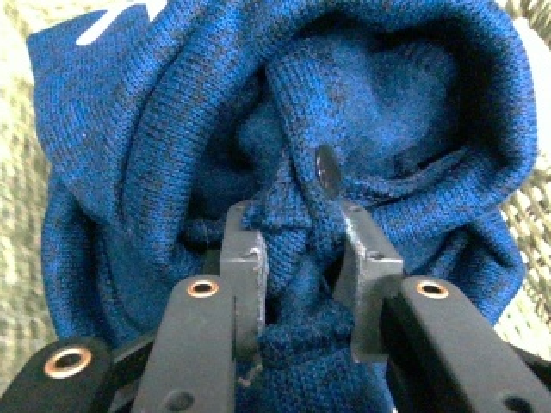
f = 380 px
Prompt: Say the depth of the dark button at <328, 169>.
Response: roughly 89 mm

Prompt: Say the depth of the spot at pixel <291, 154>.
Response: roughly 88 mm

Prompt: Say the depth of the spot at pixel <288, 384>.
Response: roughly 81 mm

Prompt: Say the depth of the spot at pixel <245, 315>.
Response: roughly 79 mm

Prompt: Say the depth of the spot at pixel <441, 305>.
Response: roughly 67 mm

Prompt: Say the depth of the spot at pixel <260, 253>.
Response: roughly 81 mm

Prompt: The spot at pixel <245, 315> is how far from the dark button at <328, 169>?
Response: roughly 38 mm

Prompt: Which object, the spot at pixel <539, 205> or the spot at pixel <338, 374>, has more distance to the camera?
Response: the spot at pixel <539, 205>

